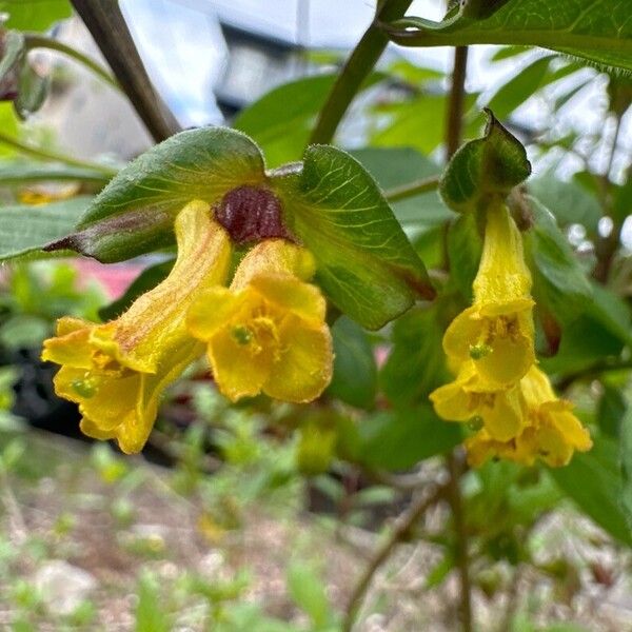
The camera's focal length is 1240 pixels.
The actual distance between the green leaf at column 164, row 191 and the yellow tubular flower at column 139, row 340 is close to 1.3 cm.
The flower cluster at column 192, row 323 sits 8.5 cm from the camera.
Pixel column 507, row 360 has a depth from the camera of 9.5 cm.
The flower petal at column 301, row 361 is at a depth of 8.9 cm.
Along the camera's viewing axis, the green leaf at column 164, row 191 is 9.6 cm out.
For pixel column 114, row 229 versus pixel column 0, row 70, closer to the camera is pixel column 114, row 229.
